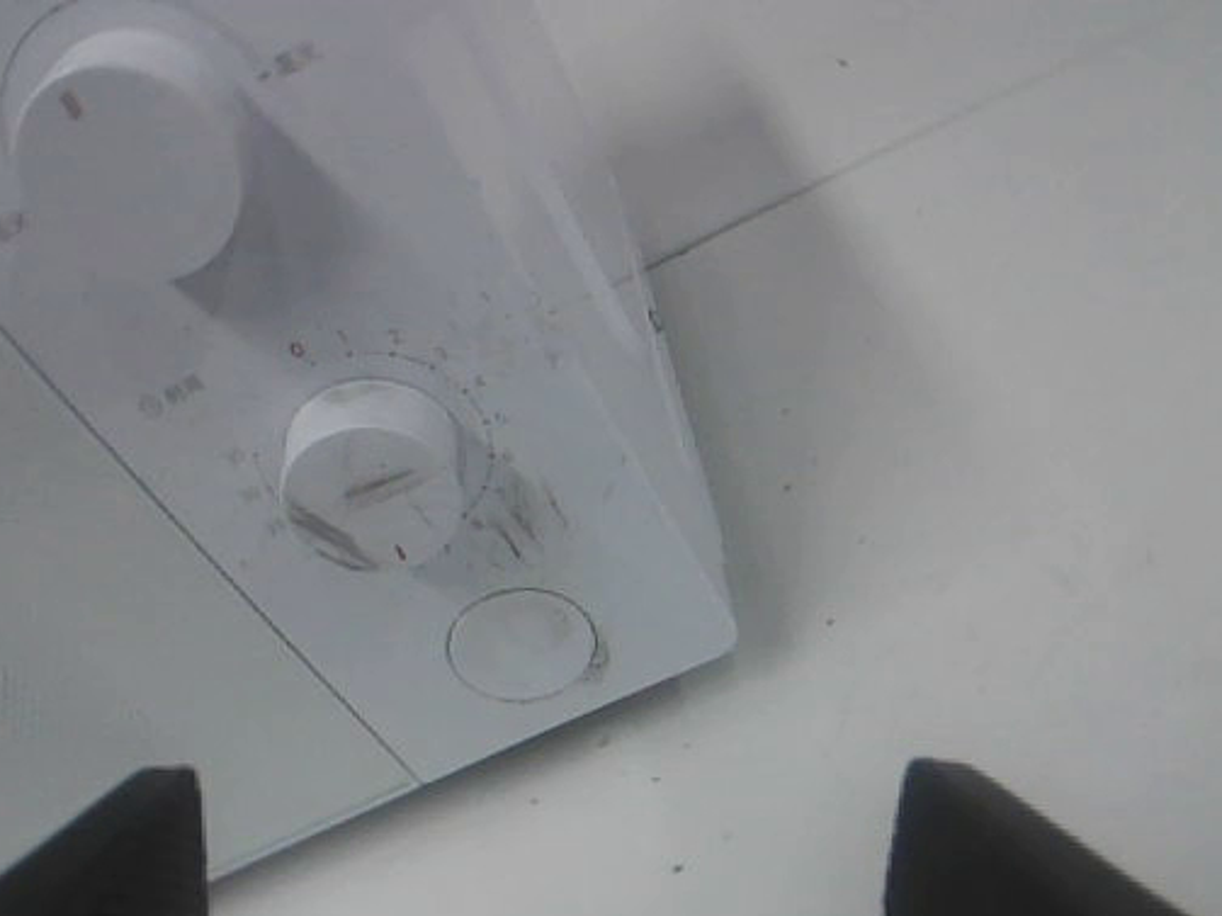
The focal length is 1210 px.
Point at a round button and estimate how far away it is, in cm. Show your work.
Location: (521, 645)
Edges: (450, 646), (596, 646)
Apparent size = 596 - 450 = 146 px
Real size ≈ 3.5 cm
Depth = focal length * real size / apparent size = 1210 * 3.5 / 146 = 29.0 cm
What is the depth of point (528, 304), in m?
0.237
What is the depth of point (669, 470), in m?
0.297
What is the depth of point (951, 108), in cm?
48.6
